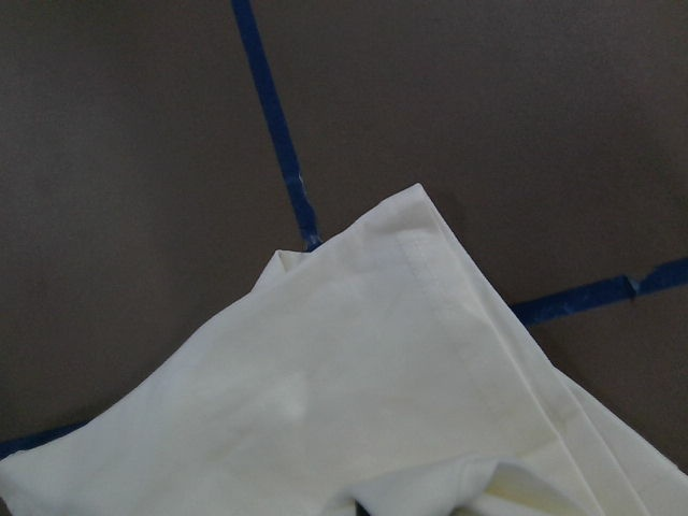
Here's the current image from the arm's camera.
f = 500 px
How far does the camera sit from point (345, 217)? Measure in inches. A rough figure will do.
Approximately 9in

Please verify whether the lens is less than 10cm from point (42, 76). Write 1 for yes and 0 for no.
0

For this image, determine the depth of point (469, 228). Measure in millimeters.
Approximately 222mm

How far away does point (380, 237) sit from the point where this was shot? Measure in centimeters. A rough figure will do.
Approximately 22cm

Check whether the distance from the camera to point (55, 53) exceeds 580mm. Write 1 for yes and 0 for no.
0

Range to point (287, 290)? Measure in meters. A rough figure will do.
Approximately 0.23m

